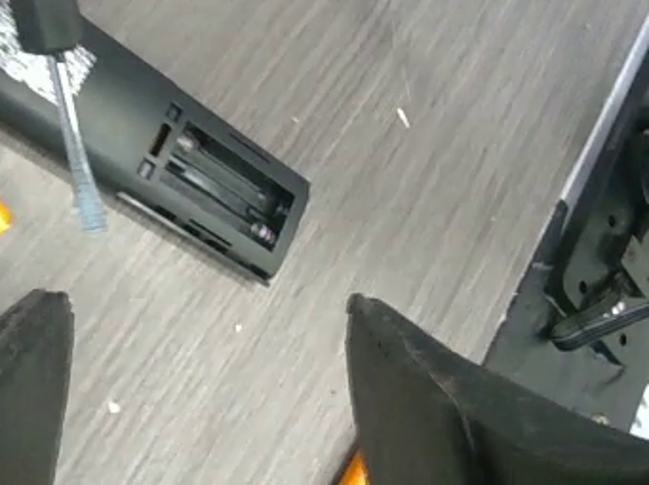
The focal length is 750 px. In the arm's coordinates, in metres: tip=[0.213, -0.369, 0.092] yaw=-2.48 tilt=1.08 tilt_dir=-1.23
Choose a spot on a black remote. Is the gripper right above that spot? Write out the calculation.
Black remote: pixel (185, 160)
Where the gripper would land: (68, 309)
Error right in the image: about 0.032 m
Error up in the image: about 0.046 m
Image right, in the arm's axes = (cos(yaw), sin(yaw)) = (cos(-2.48), sin(-2.48)) = (-0.789, -0.614)
Image up, in the arm's axes = (-sin(yaw), cos(yaw)) = (0.614, -0.789)
Move = error right * image right + error up * image up = 0.032 * (-0.789, -0.614) + 0.046 * (0.614, -0.789) = (0.003, -0.056) m
Target = tip + move = (0.213, -0.369) + (0.003, -0.056) = (0.216, -0.425) m
Length of the move = sqrt(0.003^2 + (-0.056)^2) = 0.056 m
Lined up (within 0.02 m)? 0.056 >= 0.02, so no
